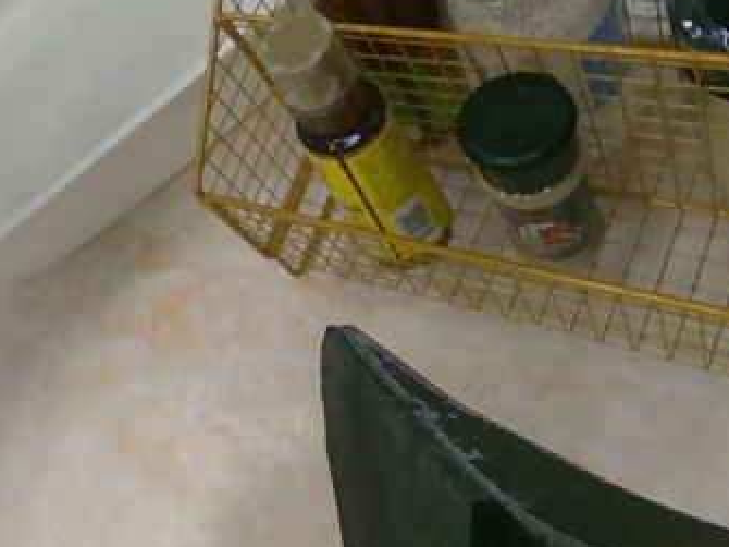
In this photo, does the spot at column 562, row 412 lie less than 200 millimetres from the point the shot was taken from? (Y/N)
N
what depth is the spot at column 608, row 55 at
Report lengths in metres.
0.337 metres
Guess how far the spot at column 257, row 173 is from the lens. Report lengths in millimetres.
554 millimetres
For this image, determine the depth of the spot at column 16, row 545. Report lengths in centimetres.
52.2 centimetres
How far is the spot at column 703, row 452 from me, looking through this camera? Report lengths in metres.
0.432 metres
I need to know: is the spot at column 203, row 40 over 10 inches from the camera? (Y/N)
Y
